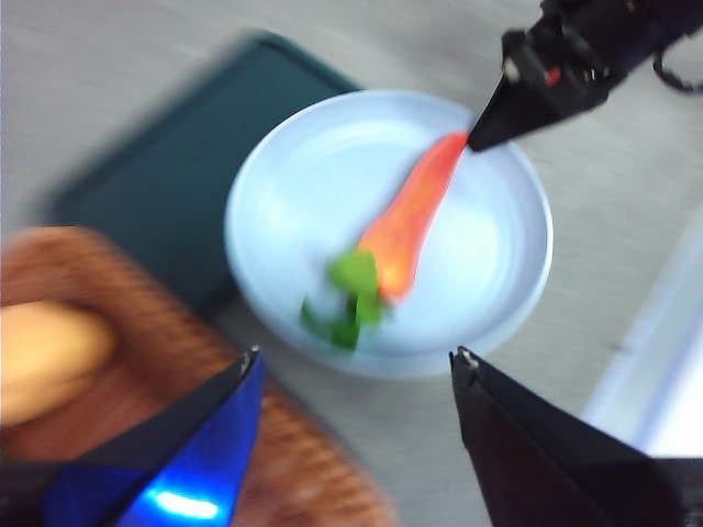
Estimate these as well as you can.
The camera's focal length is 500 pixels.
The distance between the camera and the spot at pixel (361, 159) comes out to 0.376 meters.
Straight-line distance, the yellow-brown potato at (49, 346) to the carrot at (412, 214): 0.232 meters.
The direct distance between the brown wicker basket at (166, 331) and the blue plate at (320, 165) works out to 0.163 meters.
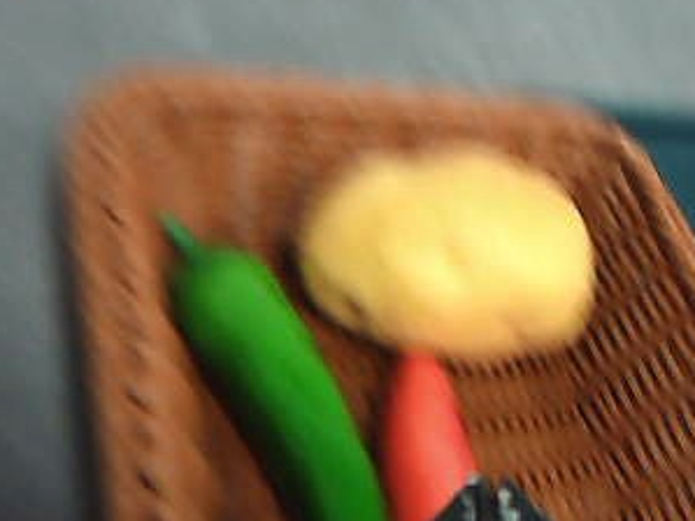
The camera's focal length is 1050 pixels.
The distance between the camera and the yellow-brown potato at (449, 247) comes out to 0.297 meters.
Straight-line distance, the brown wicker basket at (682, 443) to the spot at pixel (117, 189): 0.180 meters.
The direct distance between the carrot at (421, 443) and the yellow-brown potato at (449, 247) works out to 0.055 meters.
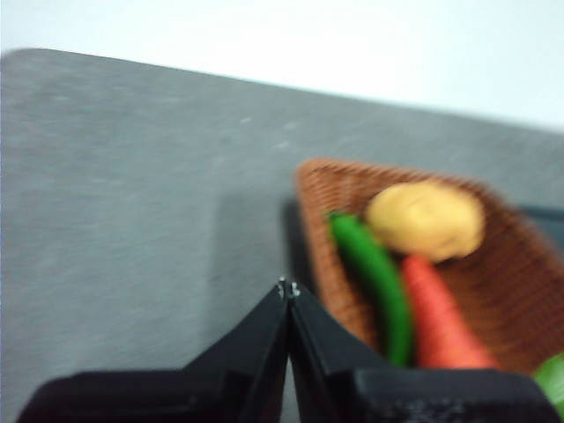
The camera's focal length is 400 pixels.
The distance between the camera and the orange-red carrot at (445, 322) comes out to 0.249 meters.
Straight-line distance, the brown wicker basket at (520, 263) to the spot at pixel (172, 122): 0.421 meters.
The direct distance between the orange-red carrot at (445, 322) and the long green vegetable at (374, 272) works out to 0.055 meters.
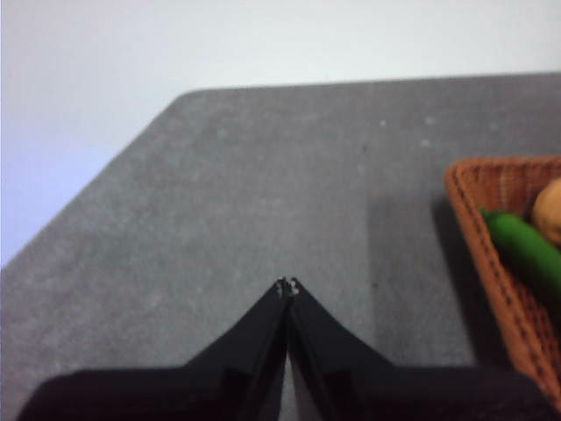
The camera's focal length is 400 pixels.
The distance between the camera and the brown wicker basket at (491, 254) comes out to 0.246 meters.
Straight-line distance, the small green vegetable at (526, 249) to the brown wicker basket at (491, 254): 0.054 meters.
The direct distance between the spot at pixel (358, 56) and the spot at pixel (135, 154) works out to 0.423 meters.
